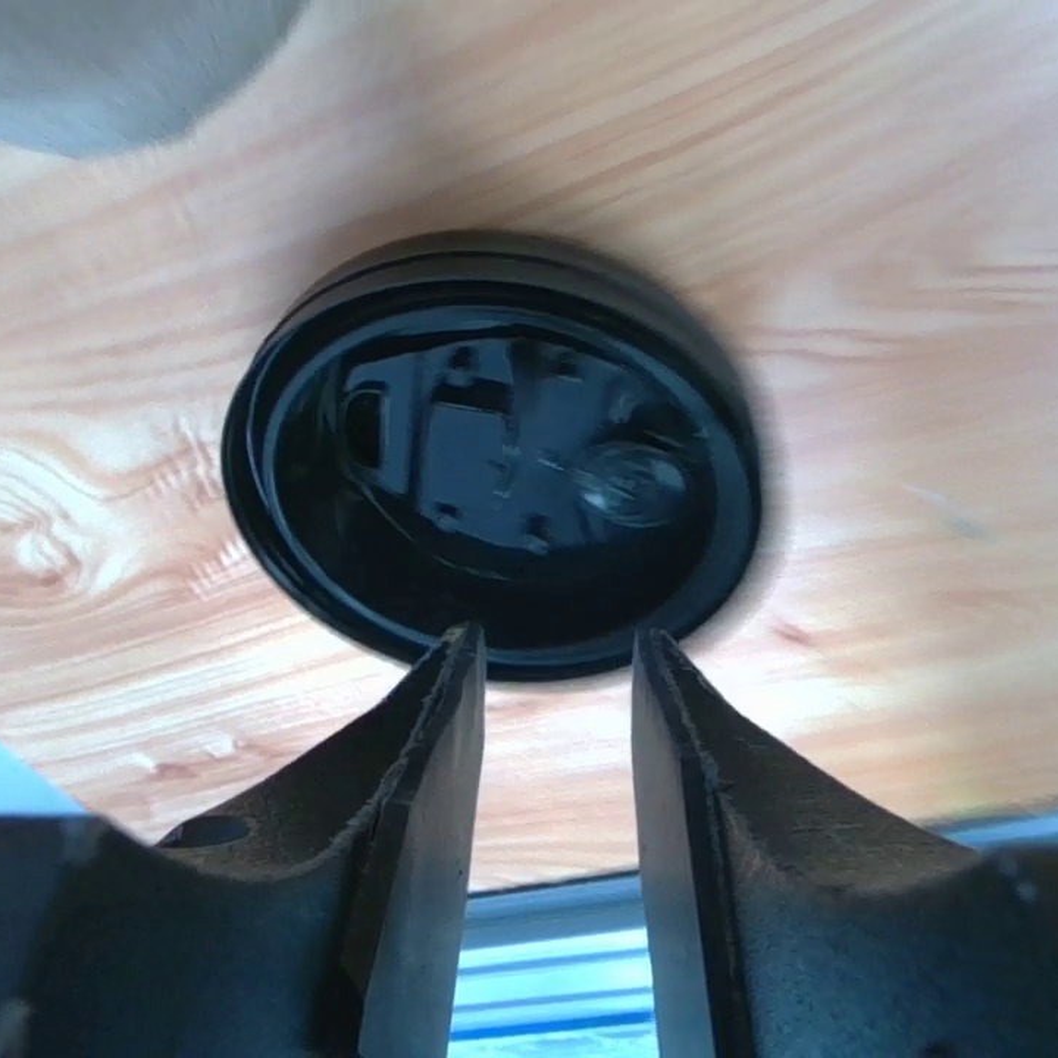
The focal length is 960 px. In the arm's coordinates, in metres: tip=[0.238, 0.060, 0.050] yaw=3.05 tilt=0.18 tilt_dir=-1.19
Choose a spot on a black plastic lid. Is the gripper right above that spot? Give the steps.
Black plastic lid: at (494, 445)
Spot straight below the gripper: (576, 515)
Error right in the image ≈ -0.014 m
Error up in the image ≈ 0.014 m
Image right, in the arm's axes = (cos(yaw), sin(yaw)) = (cos(3.05), sin(3.05)) = (-0.996, 0.091)
Image up, in the arm's axes = (-sin(yaw), cos(yaw)) = (-0.091, -0.996)
Move = error right · image right + error up · image up = -0.014 · (-0.996, 0.091) + 0.014 · (-0.091, -0.996) = (0.013, -0.015) m
New position = tip + move = (0.238, 0.060) + (0.013, -0.015) = (0.251, 0.045) m
Distance to move = √(0.013² + (-0.015)²) = 0.01985 m
Lined up (within 0.02 m)? 0.01985 < 0.02, so yes
